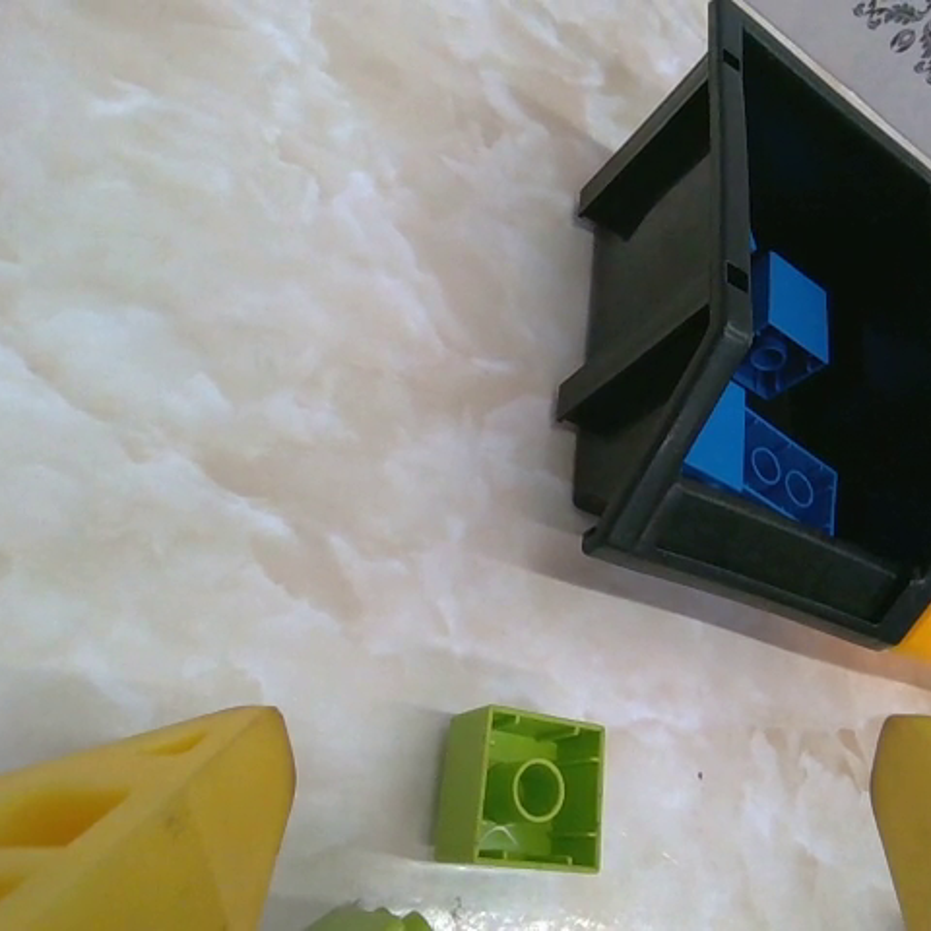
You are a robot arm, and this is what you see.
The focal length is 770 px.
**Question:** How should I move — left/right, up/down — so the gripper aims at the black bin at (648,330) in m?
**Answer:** I'd say 0.018 m right and 0.015 m up.

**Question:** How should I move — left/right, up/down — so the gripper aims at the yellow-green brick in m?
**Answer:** I'd say 0.014 m left and 0.069 m down.

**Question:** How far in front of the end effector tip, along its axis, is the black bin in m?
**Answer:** Roughly 0.136 m.

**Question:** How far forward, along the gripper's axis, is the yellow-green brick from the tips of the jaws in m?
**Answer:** About 0.056 m, forward only.

